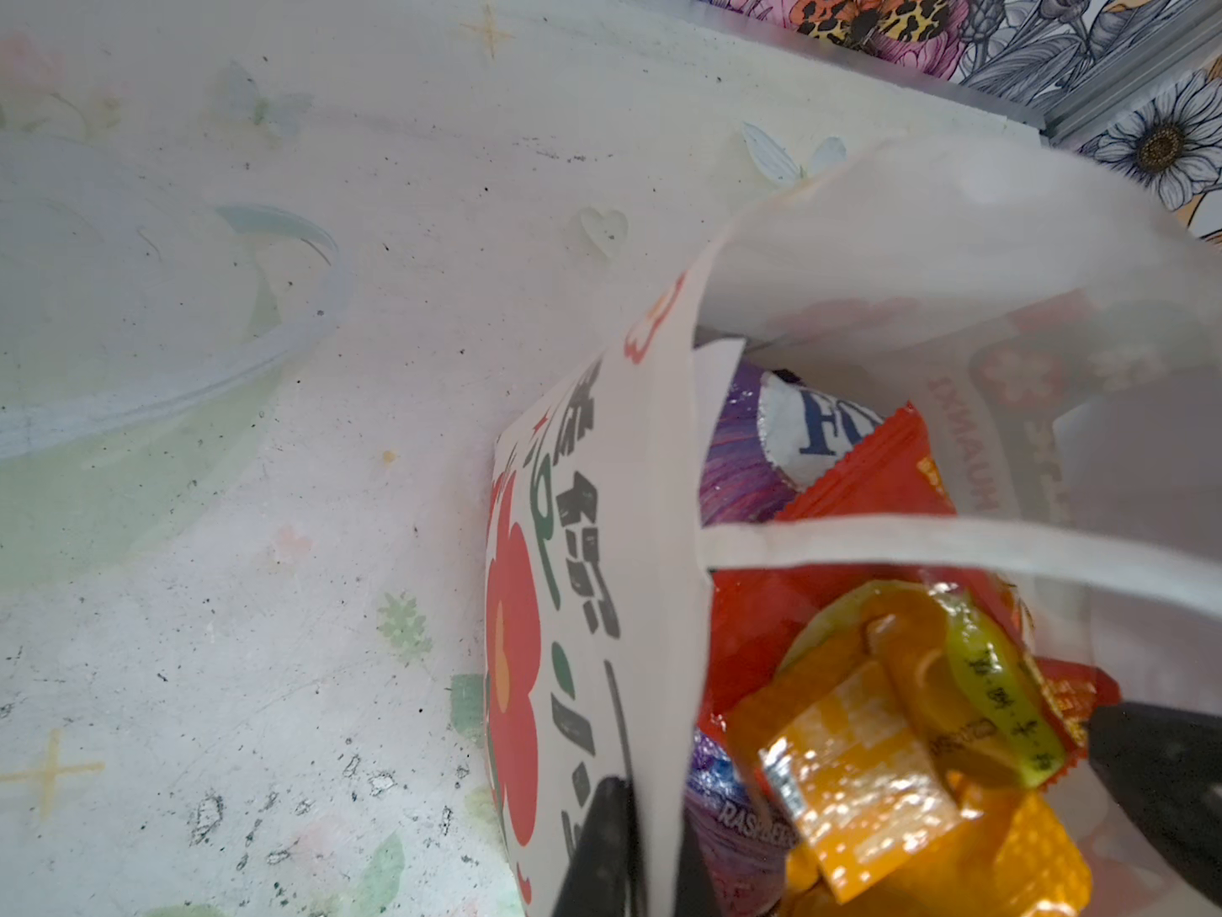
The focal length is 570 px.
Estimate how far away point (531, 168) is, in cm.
36.2
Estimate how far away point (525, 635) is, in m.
0.160
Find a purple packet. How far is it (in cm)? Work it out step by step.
Pixel: (746, 844)
Endpoints: (711, 740), (771, 908)
Size in pixels = sqrt((771 - 711)^2 + (908 - 740)^2) = 178 px
Physical size ≈ 4.4 cm
Distance from the camera = focal length * physical size / size in pixels = 570 * 4.4 / 178 = 14.1 cm
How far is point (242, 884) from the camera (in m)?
0.250
